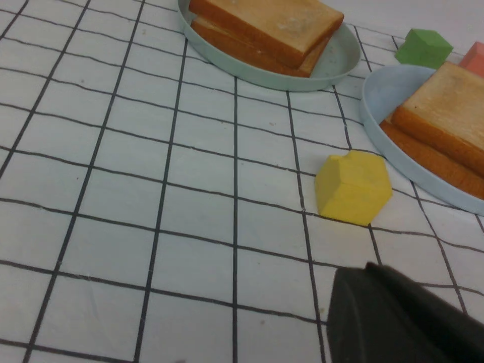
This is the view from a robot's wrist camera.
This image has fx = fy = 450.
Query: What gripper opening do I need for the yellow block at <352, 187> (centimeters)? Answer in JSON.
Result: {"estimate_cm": 5.7}
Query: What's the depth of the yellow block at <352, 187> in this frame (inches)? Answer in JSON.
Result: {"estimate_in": 11.8}
